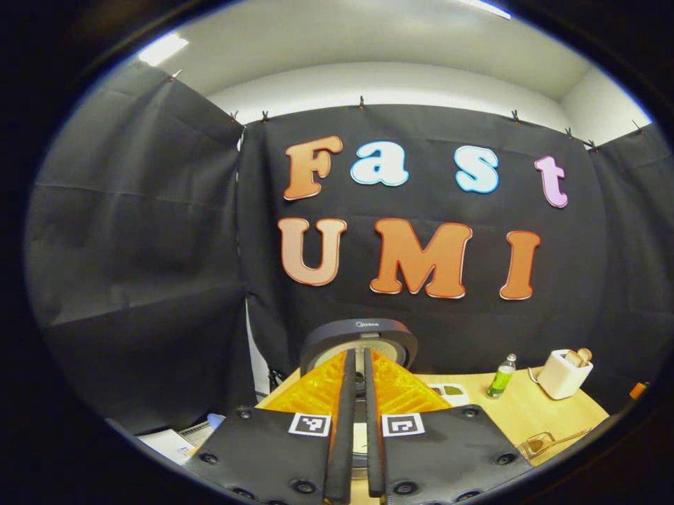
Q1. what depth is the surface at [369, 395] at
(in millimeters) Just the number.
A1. 87

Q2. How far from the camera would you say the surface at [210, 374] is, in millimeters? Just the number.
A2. 717

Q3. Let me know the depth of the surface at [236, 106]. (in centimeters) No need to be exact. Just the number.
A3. 97

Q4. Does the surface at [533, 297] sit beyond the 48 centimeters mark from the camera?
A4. Yes.

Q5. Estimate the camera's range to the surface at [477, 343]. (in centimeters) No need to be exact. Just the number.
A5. 70

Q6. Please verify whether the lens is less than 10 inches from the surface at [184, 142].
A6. No.

